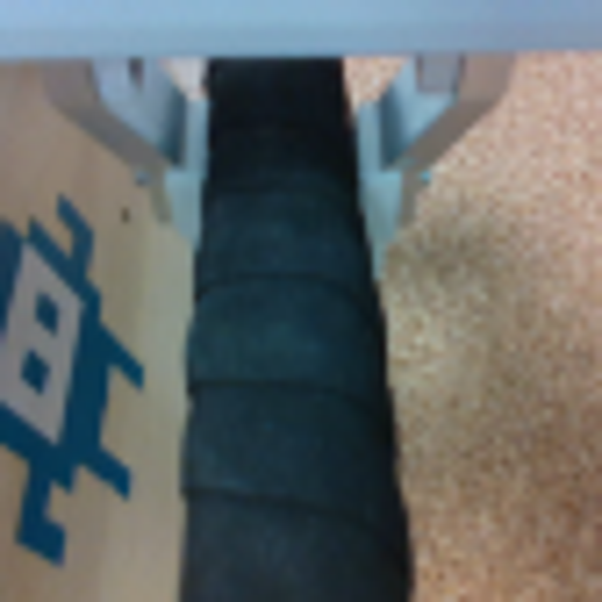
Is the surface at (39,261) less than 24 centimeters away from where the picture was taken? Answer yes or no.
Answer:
Yes
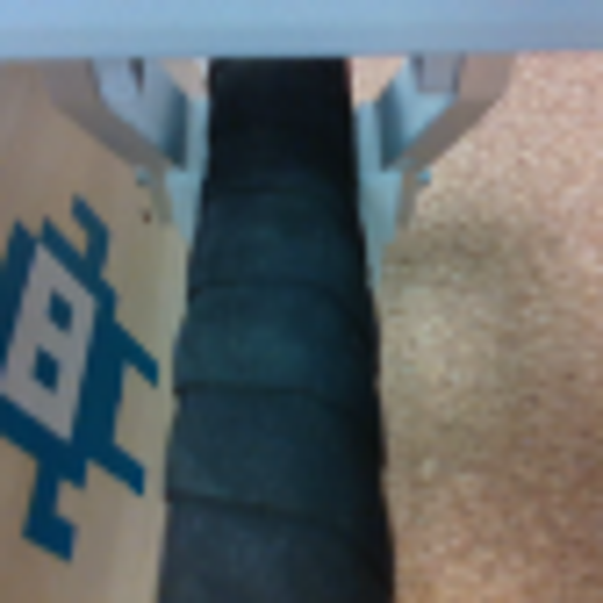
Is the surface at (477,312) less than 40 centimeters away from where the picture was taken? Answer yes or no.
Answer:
Yes
